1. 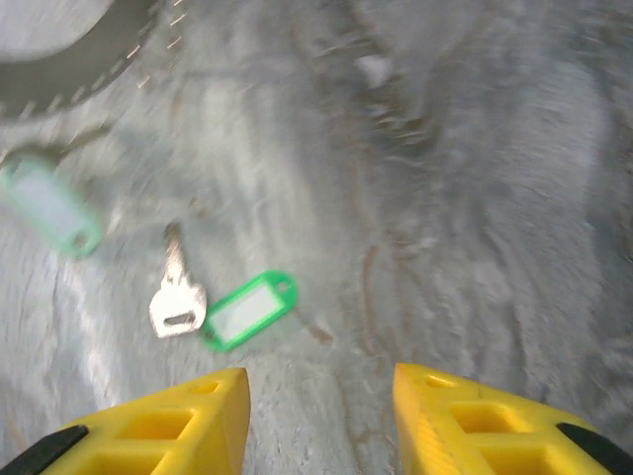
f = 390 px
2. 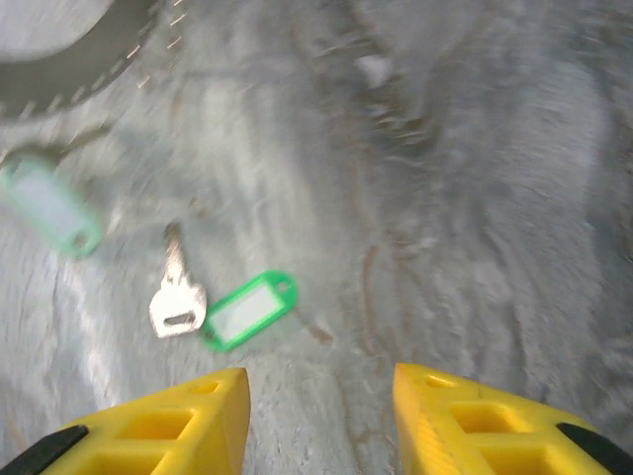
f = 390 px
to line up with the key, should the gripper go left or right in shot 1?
left
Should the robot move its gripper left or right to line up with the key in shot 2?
left
